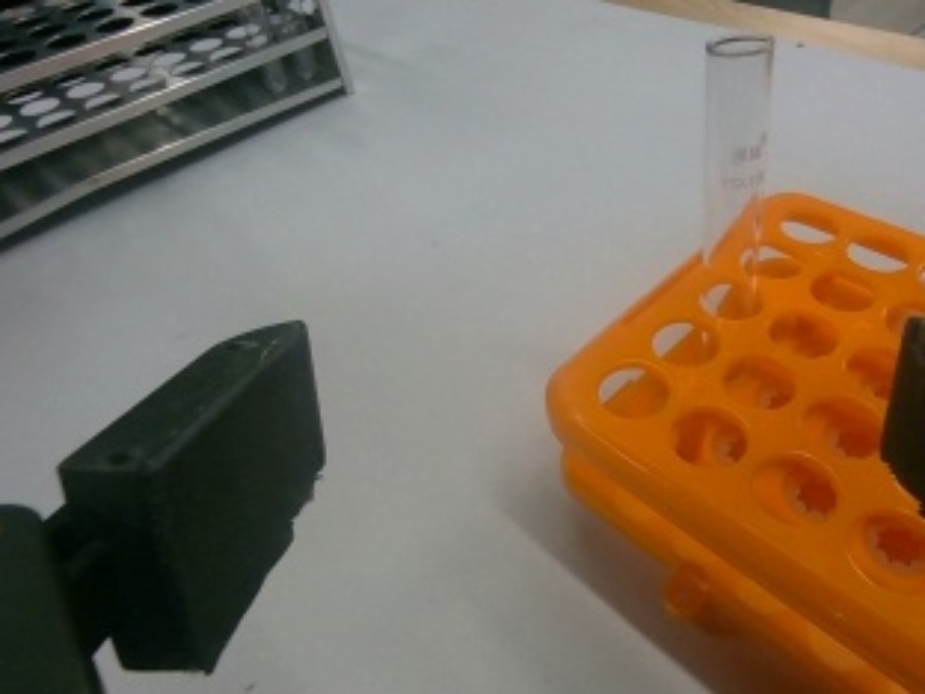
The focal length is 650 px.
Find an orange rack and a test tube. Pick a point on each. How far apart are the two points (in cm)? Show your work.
Orange rack: at (715, 404), depth ≈ 15.8 cm
Test tube: at (739, 54), depth ≈ 14.2 cm
Difference across the image ≈ 7.9 cm
Depth difference = 15.8 − 14.2 = 1.6 cm
Straight-line distance = √(difference across the image² + depth difference²) = √(7.9² + 1.6²) = 8.1 cm
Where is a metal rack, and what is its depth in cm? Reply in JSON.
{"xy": [87, 87], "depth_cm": 33.7}
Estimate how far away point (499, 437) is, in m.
0.217
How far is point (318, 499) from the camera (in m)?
0.206
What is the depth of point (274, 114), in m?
0.386
